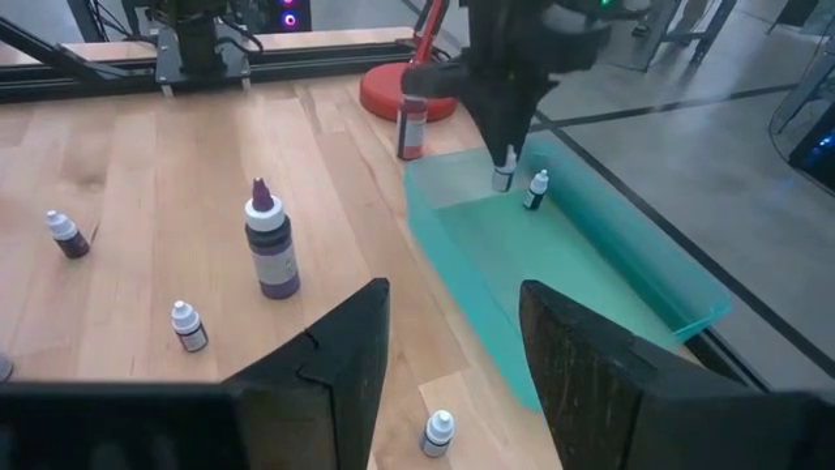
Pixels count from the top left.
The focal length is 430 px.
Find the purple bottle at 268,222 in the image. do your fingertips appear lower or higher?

Lower.

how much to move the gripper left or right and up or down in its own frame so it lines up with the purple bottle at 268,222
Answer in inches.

4.7 inches to the left, then 1.9 inches down.

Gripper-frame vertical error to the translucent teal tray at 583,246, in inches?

4.6 inches down.

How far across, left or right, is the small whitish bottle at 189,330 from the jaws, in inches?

7.0 inches to the left.

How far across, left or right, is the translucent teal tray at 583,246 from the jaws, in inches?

6.6 inches to the right.

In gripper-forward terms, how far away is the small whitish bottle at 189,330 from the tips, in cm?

17.4 centimetres.

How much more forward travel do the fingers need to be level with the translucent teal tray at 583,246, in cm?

32.5 centimetres.

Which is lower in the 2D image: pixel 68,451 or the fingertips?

Pixel 68,451.

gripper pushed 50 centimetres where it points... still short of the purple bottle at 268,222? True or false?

False.

